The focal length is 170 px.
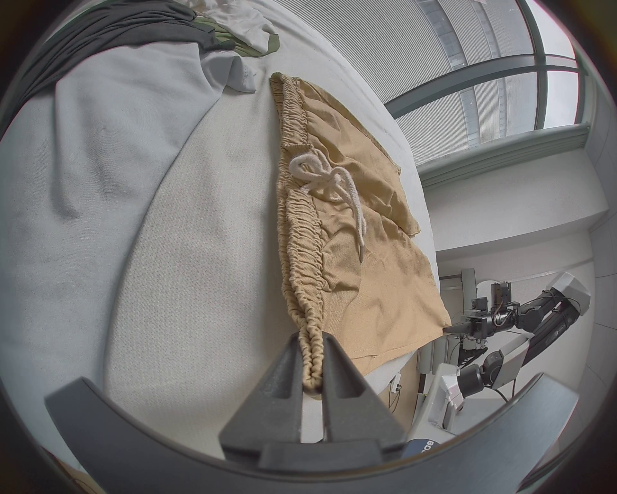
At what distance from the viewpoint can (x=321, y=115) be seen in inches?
6.83

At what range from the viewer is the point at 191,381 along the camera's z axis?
0.240 feet

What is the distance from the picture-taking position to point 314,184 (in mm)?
128

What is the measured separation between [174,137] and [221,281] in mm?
109

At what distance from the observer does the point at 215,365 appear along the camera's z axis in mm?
87

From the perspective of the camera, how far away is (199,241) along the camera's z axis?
9.7cm

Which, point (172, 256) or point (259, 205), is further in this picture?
point (259, 205)

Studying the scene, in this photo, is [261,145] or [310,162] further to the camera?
[261,145]

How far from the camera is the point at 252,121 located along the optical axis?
0.14 m

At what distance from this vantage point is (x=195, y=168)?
101 mm

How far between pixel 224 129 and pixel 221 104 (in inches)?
1.29

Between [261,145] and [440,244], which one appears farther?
[440,244]

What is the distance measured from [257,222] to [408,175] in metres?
0.81

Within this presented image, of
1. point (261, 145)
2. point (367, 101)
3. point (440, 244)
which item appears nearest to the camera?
point (261, 145)

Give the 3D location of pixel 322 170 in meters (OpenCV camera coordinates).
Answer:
(0.011, -0.061, 0.125)

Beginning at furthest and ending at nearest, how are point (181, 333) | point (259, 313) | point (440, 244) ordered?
point (440, 244), point (259, 313), point (181, 333)

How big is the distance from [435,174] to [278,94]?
194.1 centimetres

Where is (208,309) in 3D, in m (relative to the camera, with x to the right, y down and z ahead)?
(-0.064, 0.040, 0.094)

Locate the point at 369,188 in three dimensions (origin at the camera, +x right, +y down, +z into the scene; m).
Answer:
(0.087, -0.083, 0.221)

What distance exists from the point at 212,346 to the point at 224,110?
0.20 meters

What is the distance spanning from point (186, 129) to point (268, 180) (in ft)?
0.27

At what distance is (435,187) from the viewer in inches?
62.07

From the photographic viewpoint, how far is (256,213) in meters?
0.13
